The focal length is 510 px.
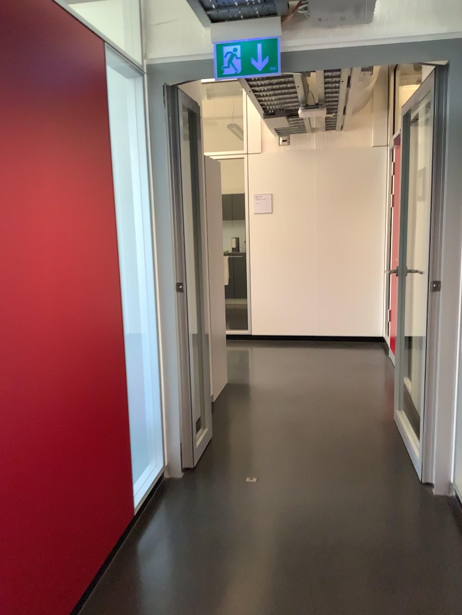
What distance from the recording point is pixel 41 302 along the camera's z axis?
1.62m

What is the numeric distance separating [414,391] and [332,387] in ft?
5.19

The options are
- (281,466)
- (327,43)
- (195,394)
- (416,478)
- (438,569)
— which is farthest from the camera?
(195,394)

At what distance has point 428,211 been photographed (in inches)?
98.0

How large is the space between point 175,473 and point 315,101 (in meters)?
2.80

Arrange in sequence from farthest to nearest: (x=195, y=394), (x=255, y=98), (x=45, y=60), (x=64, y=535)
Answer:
(x=255, y=98) → (x=195, y=394) → (x=64, y=535) → (x=45, y=60)

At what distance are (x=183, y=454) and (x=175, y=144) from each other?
172 cm

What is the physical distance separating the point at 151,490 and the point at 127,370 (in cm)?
71

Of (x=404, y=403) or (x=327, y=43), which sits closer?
(x=327, y=43)

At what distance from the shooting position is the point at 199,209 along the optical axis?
3.28 metres

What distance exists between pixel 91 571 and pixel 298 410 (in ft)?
6.94

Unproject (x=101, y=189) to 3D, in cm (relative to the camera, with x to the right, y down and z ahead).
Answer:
(-52, -46, 205)

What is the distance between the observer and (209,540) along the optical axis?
2.28 metres

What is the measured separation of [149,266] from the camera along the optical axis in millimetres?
2674

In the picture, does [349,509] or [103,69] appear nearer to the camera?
[103,69]

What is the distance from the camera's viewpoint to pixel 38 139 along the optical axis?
1599mm

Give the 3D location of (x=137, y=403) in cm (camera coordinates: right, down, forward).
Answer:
(-46, 48, 249)

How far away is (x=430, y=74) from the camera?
8.07 ft

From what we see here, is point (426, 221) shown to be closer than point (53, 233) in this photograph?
No

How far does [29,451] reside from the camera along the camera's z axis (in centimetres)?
155

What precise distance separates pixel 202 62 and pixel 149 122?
0.39 metres

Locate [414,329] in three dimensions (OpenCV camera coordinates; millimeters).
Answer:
(943, 122, 2656)

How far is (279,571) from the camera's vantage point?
6.80 ft
